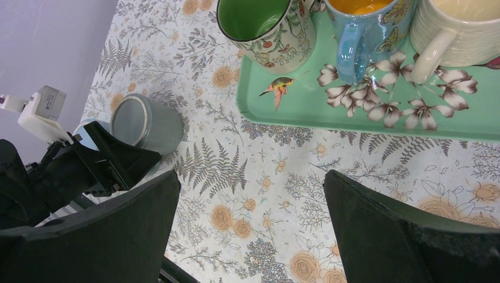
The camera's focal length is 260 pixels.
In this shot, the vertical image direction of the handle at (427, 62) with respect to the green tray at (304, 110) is up.
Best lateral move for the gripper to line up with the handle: right.
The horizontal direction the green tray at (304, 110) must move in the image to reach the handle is right.
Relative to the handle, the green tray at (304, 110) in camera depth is farther.
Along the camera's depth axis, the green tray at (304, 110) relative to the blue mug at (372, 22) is farther.
